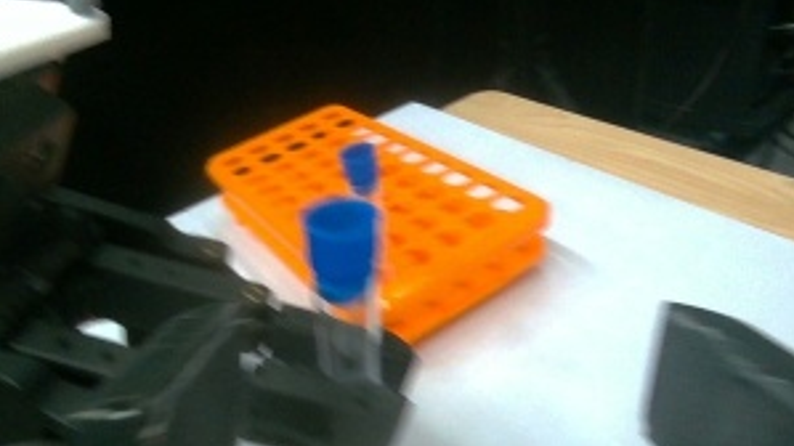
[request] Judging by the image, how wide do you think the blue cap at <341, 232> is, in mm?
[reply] 14 mm
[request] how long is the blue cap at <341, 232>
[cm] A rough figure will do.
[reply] 2 cm
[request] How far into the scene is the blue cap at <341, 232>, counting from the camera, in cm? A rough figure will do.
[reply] 12 cm
